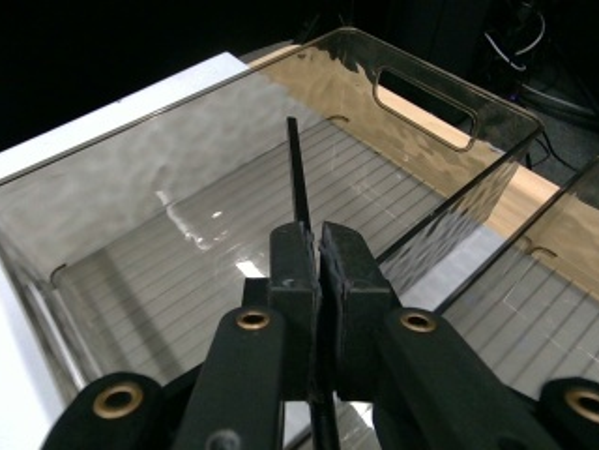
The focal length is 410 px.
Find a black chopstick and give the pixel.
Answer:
(300, 173)

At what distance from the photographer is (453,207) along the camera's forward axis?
0.197 metres

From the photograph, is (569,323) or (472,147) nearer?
(569,323)

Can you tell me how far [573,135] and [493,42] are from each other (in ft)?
1.279

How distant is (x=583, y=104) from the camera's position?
1.338 meters

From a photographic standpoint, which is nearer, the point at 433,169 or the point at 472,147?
the point at 472,147

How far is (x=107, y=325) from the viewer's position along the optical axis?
0.228 metres

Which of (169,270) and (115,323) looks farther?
(169,270)

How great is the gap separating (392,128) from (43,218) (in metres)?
0.244

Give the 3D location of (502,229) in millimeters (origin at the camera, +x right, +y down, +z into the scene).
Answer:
(132, 3, 276)

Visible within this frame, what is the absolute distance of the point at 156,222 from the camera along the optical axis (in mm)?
274

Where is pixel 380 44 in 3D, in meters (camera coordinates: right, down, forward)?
(0.055, -0.124, 0.283)

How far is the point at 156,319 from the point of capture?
231 mm

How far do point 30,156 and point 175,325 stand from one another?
0.206m

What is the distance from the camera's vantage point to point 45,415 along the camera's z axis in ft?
0.654

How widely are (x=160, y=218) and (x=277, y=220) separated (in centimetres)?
8.2

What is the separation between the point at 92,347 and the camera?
21.9 centimetres

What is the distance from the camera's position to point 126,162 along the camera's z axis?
237mm
